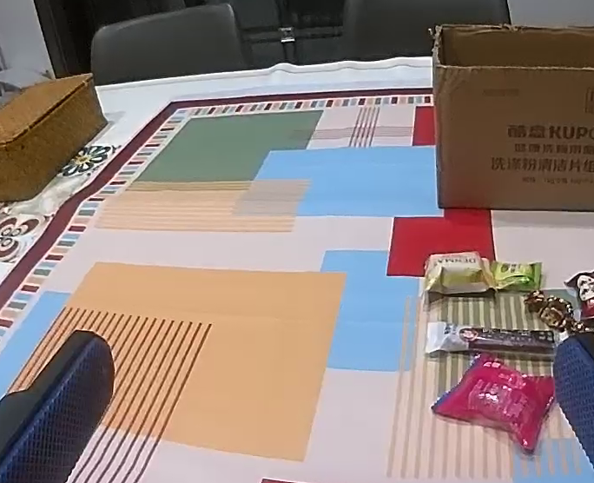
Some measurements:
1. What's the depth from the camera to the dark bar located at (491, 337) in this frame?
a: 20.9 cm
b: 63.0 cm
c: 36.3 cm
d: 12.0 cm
c
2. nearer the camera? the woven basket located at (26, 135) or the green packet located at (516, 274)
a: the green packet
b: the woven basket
a
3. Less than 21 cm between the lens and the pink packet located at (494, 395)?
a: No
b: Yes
a
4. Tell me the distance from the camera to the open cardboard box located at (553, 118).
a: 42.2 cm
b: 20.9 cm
a
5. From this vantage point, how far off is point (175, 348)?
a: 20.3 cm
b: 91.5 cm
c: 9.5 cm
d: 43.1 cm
d
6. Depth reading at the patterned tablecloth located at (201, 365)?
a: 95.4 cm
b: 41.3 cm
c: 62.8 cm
b
